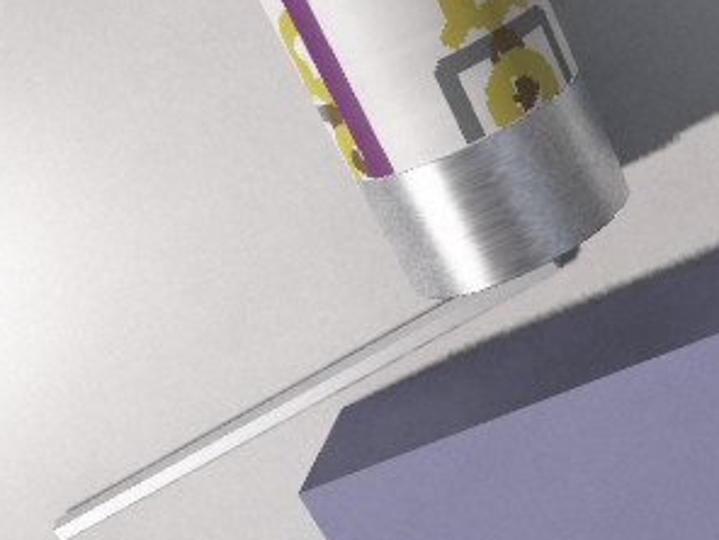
The camera is separated from the battery at (414, 27) by 118 millimetres.
distance from the spot at pixel (193, 110) to the block at (688, 439) is roughly 69 millimetres
The photo places the block at (688, 439) at a depth of 131 millimetres.
In this image, the depth of the spot at pixel (343, 443) is roughly 152 millimetres.
The actual distance between the battery at (414, 27) and the spot at pixel (343, 443) is close to 55 millimetres.
